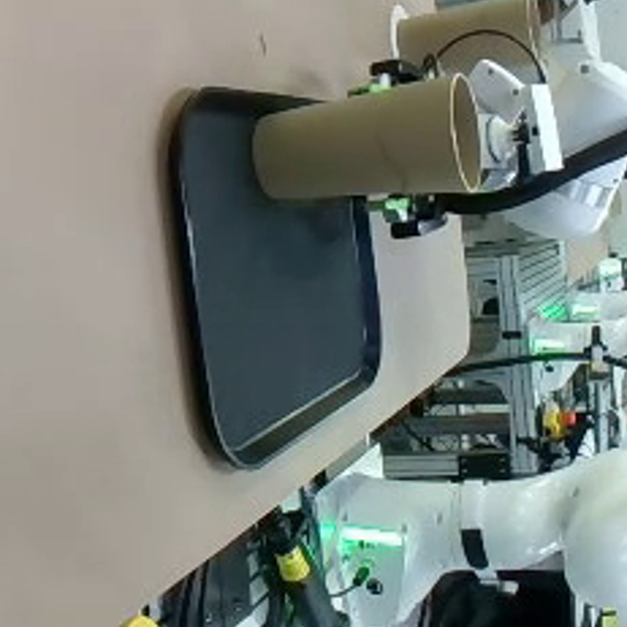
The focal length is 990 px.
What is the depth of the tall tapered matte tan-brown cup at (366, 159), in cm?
71.7
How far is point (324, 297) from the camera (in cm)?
84.1
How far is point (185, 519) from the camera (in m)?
0.613
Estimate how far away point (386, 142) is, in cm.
67.5
